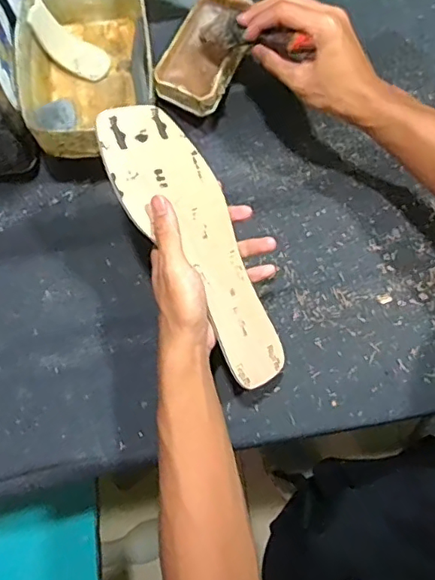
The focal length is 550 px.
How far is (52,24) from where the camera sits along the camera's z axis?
22.41 inches

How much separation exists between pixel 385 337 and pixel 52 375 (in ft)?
1.06

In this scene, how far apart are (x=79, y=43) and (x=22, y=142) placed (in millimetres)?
130

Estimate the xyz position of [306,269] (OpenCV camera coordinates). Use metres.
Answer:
(0.089, -0.021, 0.547)

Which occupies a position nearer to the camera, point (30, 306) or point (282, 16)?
point (282, 16)

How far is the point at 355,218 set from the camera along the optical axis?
561 mm

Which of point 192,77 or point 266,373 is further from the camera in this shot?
point 192,77

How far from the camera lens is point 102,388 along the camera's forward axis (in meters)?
0.53

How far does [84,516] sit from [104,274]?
0.38 metres

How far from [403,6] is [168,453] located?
0.54m

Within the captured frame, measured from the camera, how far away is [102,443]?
512 millimetres

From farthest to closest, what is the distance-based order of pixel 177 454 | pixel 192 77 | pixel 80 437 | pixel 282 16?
1. pixel 192 77
2. pixel 80 437
3. pixel 282 16
4. pixel 177 454

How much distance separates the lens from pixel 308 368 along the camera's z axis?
1.727 ft

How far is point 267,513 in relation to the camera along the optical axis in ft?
4.17

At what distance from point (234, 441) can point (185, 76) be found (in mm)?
369

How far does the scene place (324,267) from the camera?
548 mm

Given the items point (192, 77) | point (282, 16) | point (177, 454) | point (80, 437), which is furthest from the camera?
point (192, 77)

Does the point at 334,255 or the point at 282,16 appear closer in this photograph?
the point at 282,16

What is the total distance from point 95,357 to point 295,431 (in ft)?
0.67

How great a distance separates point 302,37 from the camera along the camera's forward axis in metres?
0.46

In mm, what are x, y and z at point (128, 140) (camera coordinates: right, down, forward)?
(-70, -118, 437)

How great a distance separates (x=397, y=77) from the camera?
2.005 ft

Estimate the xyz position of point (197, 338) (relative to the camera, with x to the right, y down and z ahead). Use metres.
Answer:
(-0.016, 0.038, 0.428)
